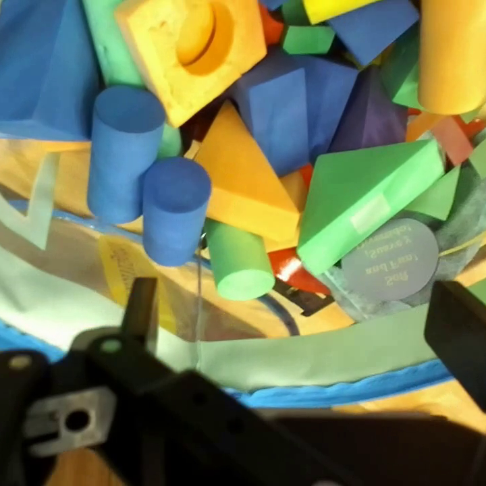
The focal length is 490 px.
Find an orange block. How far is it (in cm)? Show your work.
Location: (252, 204)
Edges: (205, 137), (269, 238)
Apparent size = √((269 − 205)² + (238 − 137)²) = 120 px
Physical size ≈ 7.6 cm
Depth = focal length × physical size ÷ apparent size = 490 × 7.6 ÷ 120 = 31.0 cm
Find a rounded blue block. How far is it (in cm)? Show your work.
Location: (129, 115)
Edges: (107, 222), (134, 88)
Apparent size = √((134 − 107)² + (222 − 88)²) = 137 px
Physical size ≈ 8.0 cm
Depth = focal length × physical size ÷ apparent size = 490 × 8.0 ÷ 137 = 28.6 cm
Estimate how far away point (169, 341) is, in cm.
30.2
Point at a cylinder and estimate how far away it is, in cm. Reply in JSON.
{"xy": [460, 24], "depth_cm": 25.9}
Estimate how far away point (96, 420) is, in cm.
11.3
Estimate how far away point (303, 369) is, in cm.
29.1
